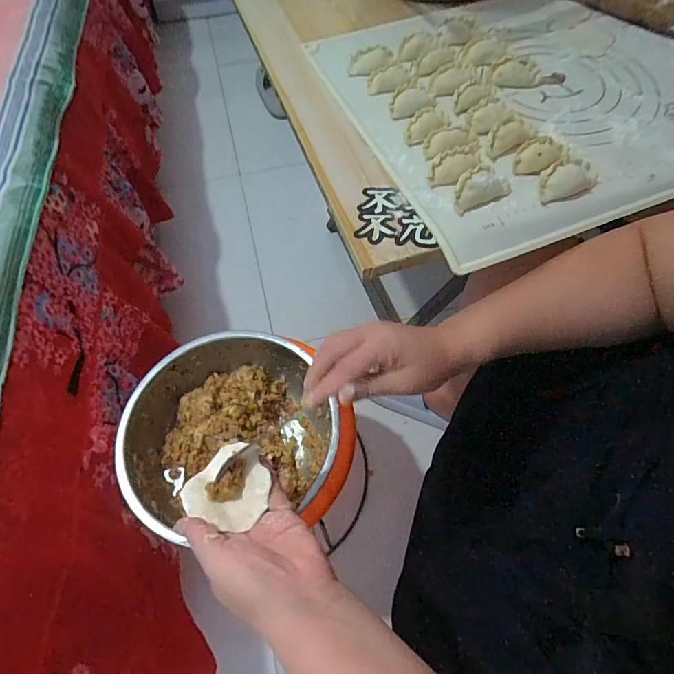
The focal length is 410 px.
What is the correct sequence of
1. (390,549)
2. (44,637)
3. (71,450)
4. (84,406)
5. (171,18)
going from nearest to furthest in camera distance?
(44,637) < (71,450) < (84,406) < (390,549) < (171,18)

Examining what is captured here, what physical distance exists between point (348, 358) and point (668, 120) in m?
0.44

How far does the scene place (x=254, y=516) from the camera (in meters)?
0.32

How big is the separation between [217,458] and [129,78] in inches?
42.81

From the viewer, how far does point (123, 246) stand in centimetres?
74.0

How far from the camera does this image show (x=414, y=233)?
366mm

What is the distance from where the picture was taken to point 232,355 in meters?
0.51

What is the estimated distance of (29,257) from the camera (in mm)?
477

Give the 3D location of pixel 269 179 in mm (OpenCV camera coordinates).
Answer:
(-188, -440, 1136)

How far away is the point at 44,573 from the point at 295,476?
255 millimetres

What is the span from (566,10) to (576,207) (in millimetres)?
381

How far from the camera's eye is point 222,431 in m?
0.46

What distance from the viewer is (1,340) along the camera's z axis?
0.41m

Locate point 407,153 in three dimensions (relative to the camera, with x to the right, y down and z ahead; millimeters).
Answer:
(72, -186, 413)

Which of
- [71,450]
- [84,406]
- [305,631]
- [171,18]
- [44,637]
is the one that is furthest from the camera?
[171,18]

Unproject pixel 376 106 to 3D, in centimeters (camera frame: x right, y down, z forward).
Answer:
(4.4, -25.5, 44.9)

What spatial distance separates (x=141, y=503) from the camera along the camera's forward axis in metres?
0.40

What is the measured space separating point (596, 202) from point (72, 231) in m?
0.65

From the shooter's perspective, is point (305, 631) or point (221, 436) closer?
point (305, 631)

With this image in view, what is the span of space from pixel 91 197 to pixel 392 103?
19.88 inches

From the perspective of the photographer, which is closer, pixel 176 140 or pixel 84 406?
pixel 84 406

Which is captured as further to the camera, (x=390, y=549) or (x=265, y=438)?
(x=390, y=549)

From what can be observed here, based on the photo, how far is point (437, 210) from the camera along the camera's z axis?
0.37 m
